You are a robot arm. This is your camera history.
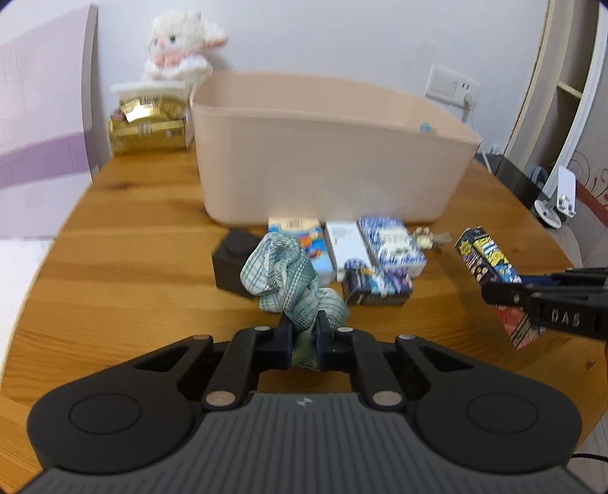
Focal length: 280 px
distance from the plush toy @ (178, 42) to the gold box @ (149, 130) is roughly 0.18 m
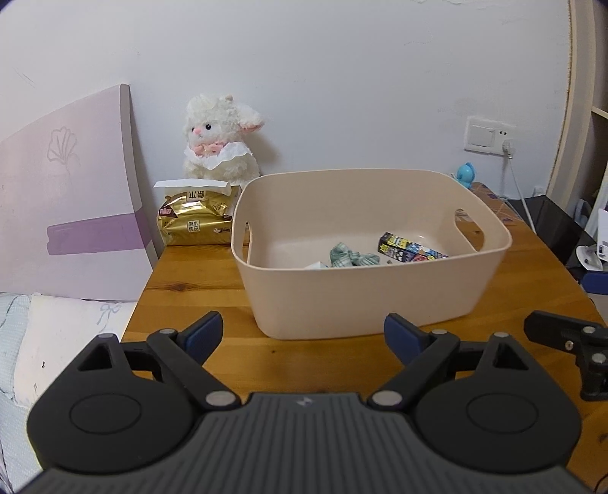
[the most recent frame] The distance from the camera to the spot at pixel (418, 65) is 0.49 m.
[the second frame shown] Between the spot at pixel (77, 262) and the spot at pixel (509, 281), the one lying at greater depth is the spot at pixel (77, 262).
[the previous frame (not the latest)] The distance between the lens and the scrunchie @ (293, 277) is 0.14 m.
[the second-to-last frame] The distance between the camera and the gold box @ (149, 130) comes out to 0.35 m.
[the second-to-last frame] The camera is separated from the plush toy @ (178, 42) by 0.36 m.
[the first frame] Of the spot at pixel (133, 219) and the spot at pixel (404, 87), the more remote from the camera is the spot at pixel (404, 87).
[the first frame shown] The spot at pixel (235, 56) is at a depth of 0.49 m.
